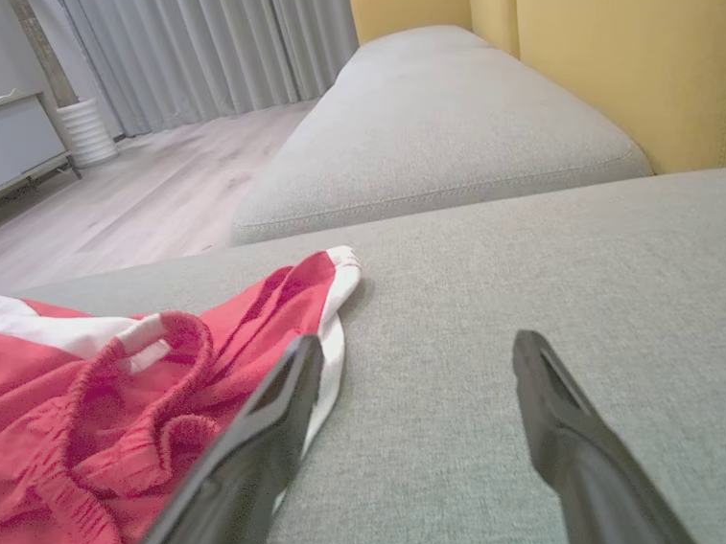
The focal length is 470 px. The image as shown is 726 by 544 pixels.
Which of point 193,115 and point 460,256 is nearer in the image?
point 460,256

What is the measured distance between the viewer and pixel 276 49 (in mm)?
3523

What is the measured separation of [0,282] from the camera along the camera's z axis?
168.3 centimetres

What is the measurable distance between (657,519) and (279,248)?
0.369 meters

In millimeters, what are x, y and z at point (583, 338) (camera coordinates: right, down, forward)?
(106, 32, 217)

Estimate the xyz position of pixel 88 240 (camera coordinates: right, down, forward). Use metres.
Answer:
(-1.012, -0.111, 1.861)

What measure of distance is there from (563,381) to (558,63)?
1060mm

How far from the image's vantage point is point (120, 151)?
3.466 meters

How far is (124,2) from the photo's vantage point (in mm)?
3491

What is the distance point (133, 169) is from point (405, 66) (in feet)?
6.919

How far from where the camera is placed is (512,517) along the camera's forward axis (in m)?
0.153

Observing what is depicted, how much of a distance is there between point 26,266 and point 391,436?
1971 mm

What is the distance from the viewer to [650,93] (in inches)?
22.29

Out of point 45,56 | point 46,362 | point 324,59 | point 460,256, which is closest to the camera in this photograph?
point 46,362

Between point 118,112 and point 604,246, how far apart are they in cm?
425.0

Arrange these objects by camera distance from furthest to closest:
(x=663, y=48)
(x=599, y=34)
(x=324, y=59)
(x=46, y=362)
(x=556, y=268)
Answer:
(x=324, y=59)
(x=599, y=34)
(x=663, y=48)
(x=556, y=268)
(x=46, y=362)

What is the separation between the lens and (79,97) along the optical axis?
11.252 feet

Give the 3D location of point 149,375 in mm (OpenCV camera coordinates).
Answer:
(-97, 48, 223)

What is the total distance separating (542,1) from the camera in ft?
3.502

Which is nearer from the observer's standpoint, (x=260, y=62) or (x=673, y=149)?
(x=673, y=149)

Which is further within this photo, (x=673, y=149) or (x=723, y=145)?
(x=673, y=149)

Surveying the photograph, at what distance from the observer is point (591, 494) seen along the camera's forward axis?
6.3cm

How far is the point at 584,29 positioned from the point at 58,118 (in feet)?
9.973
